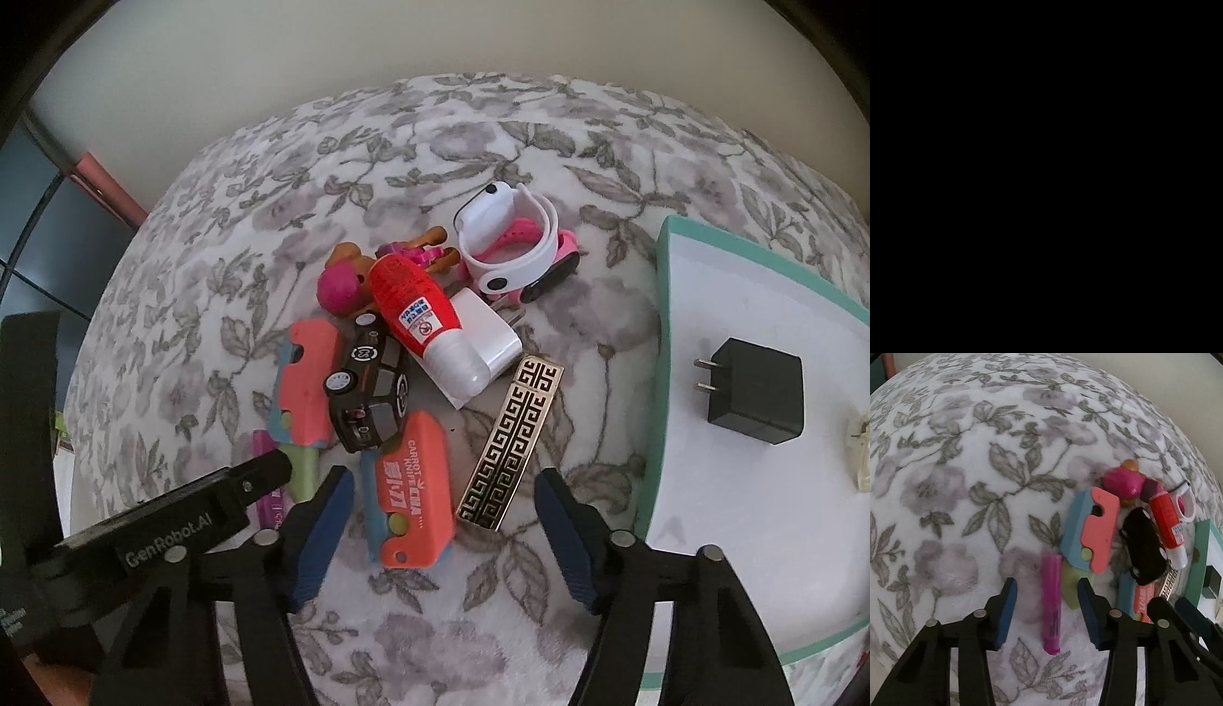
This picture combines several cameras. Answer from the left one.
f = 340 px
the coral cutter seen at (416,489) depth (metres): 0.136
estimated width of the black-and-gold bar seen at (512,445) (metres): 0.020
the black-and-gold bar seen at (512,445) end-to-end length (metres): 0.079
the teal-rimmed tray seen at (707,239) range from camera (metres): 0.133
